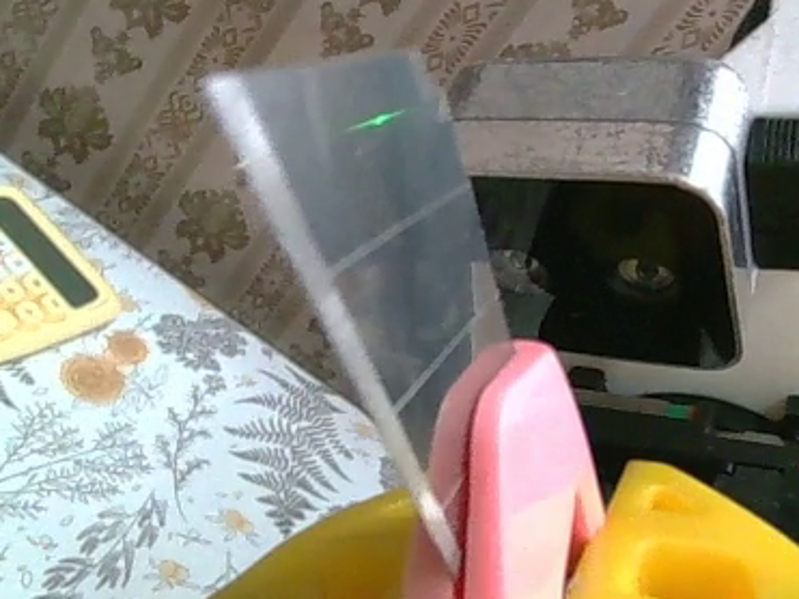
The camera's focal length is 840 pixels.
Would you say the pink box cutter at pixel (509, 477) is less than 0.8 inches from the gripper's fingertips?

no

